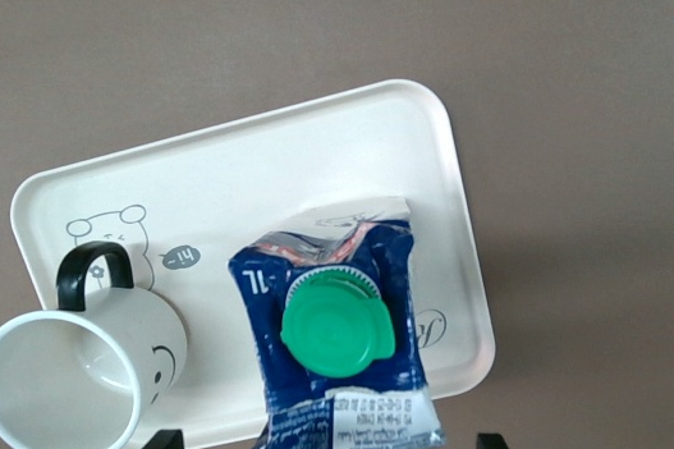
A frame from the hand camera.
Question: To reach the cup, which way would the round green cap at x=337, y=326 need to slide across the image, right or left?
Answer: Left

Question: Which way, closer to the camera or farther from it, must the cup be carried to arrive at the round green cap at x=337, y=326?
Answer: Closer

